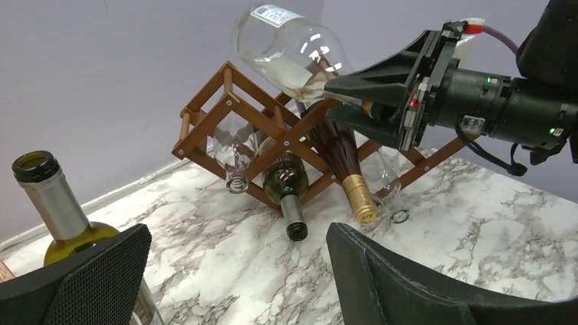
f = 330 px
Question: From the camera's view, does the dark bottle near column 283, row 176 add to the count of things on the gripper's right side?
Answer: Yes.

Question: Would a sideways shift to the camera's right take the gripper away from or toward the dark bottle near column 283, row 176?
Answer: Toward.

